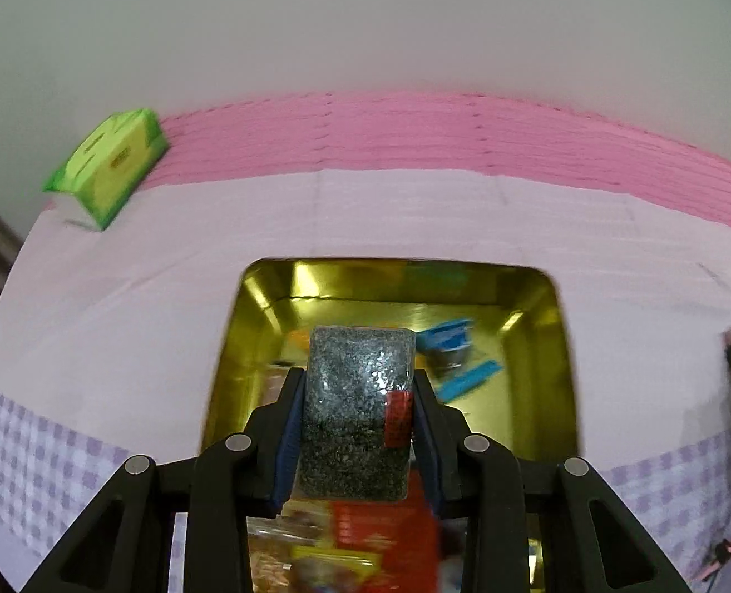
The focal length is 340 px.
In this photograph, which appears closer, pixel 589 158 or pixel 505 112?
pixel 589 158

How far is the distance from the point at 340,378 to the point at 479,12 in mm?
368

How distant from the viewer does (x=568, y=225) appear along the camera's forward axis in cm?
23.7

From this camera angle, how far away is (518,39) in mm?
266

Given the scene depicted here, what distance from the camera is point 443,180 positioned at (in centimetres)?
26.6

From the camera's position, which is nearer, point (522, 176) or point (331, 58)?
point (522, 176)

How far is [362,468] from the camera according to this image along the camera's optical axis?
0.332ft

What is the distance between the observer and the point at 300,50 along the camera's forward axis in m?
0.297

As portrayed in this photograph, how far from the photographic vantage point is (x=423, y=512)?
0.131 m

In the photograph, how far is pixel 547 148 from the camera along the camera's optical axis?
28.4 cm

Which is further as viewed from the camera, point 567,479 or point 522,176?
point 522,176

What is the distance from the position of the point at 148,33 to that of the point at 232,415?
418 mm

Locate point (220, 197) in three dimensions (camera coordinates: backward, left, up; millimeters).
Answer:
(-274, 128, 87)

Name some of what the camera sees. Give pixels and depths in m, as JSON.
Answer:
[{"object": "speckled black sesame cake packet", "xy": [357, 413], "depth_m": 0.105}, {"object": "green tissue pack", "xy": [107, 165], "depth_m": 0.247}, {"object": "open gold tin", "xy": [549, 302], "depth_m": 0.170}]

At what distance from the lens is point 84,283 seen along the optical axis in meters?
0.238

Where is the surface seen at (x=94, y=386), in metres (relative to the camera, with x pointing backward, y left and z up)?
(-0.191, 0.201, -0.071)

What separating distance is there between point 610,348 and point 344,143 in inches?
10.99

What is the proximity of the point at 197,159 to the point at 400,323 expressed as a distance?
27.1 cm
